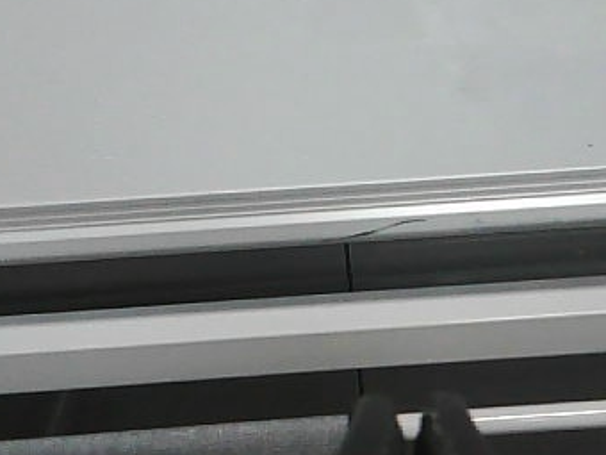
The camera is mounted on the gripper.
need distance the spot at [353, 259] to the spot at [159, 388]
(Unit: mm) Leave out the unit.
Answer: 92
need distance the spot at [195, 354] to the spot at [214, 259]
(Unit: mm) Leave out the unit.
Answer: 38
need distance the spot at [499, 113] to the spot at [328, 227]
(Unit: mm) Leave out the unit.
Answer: 64
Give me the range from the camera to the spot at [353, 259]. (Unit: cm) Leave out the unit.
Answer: 29.1
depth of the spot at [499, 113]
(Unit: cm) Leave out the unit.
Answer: 25.3
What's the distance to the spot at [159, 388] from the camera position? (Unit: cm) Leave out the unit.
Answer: 33.0
